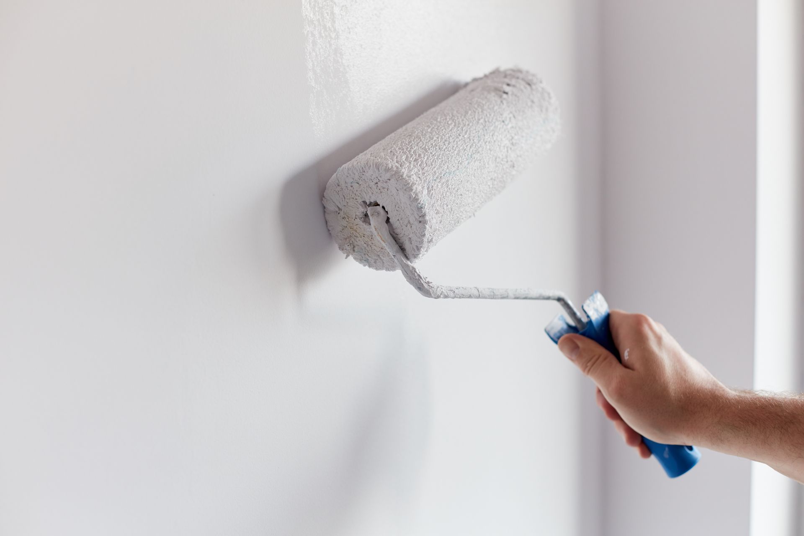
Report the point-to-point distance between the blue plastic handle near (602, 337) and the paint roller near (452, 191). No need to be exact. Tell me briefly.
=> Close to 17 centimetres.
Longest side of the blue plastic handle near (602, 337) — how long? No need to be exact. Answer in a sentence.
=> It measures roughly 14 centimetres.
